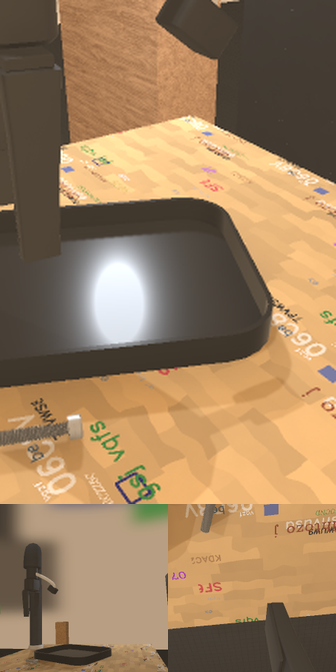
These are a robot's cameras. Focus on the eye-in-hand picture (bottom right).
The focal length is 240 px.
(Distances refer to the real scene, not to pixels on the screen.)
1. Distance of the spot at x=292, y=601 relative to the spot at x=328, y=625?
51.2 inches.
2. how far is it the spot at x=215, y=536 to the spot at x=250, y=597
4.9 inches.
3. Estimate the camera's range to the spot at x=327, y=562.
14.2 inches.
